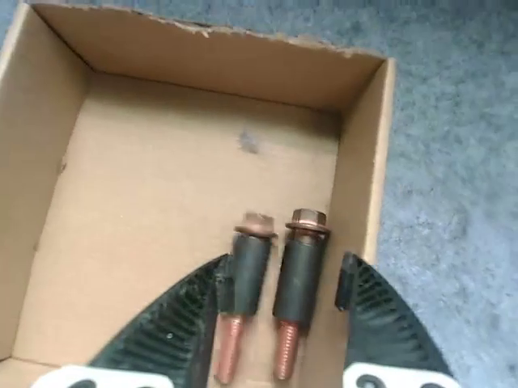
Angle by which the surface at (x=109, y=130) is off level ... 2 deg
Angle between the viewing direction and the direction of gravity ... 12 deg
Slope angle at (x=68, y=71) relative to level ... 88 deg
